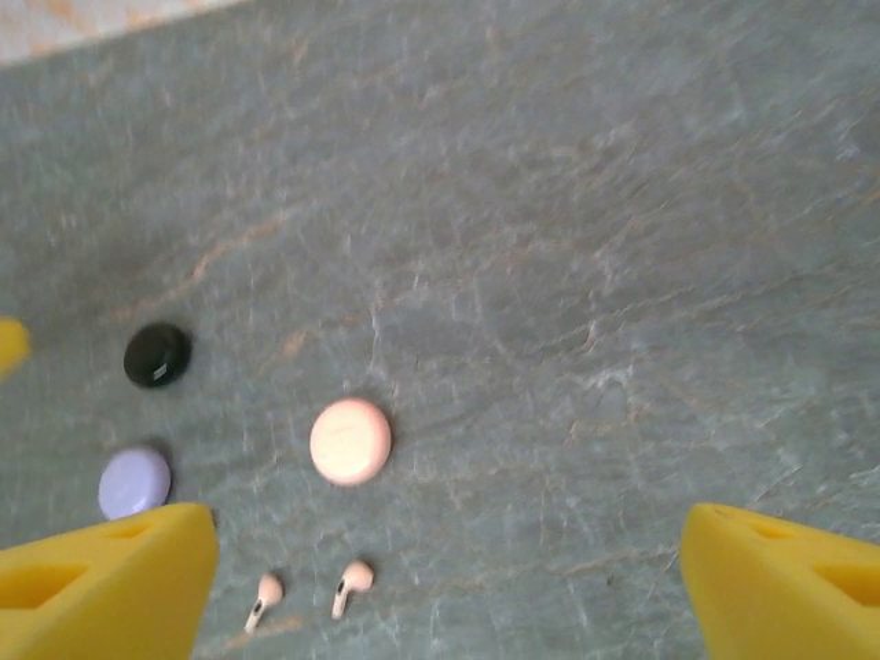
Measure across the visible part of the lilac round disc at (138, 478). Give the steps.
True size ≈ 4.9 cm
Edges: (99, 489), (169, 471)
Size in pixels = √((169 - 99)² + (489 - 471)²) = 72 px
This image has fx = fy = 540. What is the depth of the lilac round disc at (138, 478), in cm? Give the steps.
Depth = focal length · true size / size in pixels = 540 · 4.9 / 72 = 36.8 cm
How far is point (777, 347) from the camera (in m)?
0.27
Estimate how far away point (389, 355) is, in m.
0.34
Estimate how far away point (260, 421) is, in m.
0.35
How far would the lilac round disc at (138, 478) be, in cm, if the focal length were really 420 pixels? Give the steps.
Depth = focal length · true size / size in pixels = 420 · 4.9 / 72 = 28.6 cm
